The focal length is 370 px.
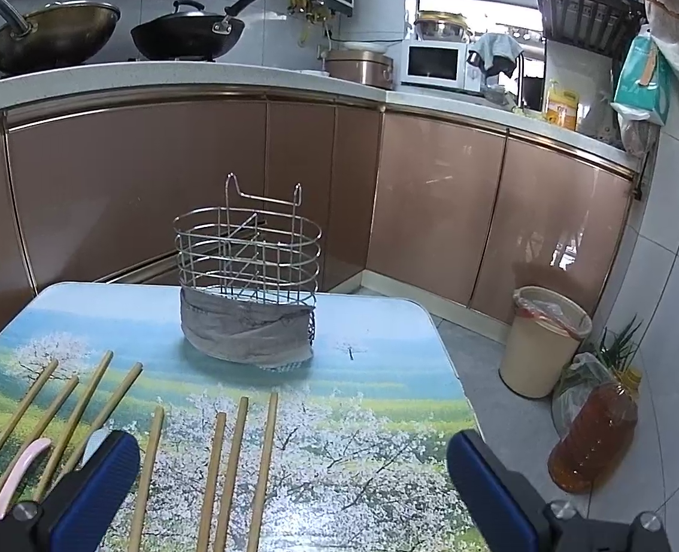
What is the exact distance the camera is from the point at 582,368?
0.867 metres

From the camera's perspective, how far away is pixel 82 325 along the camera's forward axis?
1.254ft

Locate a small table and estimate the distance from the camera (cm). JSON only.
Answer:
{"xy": [389, 351], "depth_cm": 41.4}

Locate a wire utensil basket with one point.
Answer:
(248, 285)

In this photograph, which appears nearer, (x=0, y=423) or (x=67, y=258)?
(x=0, y=423)

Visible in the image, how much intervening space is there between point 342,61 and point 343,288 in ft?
3.408

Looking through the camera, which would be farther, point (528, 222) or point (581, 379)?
point (528, 222)

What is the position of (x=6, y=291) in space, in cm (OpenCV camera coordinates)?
(-50.5, 0.4, 39.2)

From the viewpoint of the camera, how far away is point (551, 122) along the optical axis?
128.1 centimetres

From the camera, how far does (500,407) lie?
975mm

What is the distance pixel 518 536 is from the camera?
61 mm

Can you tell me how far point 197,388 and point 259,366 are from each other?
6.8 cm

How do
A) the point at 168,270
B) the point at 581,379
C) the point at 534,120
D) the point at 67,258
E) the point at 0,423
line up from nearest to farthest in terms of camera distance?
1. the point at 0,423
2. the point at 67,258
3. the point at 168,270
4. the point at 581,379
5. the point at 534,120

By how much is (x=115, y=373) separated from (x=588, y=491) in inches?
42.54

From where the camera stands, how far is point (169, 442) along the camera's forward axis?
0.259m

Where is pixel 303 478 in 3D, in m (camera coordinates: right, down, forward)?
(-0.025, 0.154, 0.251)

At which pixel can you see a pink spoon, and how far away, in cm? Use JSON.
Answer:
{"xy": [12, 477], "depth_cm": 16.8}

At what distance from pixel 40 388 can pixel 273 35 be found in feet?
5.296

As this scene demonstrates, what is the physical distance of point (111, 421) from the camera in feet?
0.868

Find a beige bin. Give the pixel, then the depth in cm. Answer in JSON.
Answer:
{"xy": [548, 339], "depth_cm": 90.9}

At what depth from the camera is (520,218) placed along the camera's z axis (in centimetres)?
109.2

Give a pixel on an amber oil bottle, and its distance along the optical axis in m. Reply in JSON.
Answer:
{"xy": [593, 435], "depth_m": 0.653}
